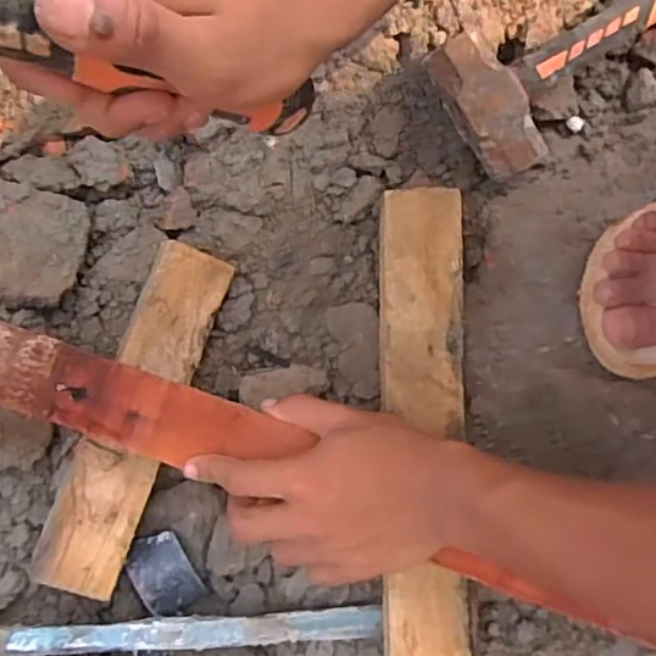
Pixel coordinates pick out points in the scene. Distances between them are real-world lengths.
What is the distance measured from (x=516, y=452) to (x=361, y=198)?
0.220 m

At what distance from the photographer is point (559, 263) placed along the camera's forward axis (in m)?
0.537

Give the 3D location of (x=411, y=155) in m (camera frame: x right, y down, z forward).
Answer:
(0.066, -0.137, 0.555)

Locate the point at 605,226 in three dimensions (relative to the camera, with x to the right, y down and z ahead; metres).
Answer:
(0.211, -0.079, 0.552)

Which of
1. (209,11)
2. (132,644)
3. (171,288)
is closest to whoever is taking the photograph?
(209,11)

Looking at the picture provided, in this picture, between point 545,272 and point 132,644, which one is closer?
point 132,644

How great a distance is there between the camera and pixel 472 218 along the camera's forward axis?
0.552 meters

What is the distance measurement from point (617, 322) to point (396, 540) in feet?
0.721

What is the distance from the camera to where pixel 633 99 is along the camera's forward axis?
57.7 cm

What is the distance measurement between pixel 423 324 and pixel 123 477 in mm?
236

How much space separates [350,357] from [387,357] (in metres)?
0.055

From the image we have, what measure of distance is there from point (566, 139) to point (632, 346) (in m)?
0.176

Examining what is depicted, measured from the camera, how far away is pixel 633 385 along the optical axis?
53.2 centimetres

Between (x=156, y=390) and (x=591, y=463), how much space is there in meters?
0.310

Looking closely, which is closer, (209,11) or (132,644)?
(209,11)

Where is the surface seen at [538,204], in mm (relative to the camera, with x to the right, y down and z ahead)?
(161, -96, 552)

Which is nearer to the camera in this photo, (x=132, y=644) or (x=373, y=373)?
(x=132, y=644)

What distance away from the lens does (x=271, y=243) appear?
0.559 metres

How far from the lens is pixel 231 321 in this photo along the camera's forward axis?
21.59 inches

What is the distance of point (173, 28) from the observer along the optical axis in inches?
7.82

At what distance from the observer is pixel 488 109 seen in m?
0.515

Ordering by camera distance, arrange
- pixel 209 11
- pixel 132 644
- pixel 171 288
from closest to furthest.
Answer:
pixel 209 11 < pixel 132 644 < pixel 171 288

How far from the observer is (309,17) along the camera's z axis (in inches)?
9.26
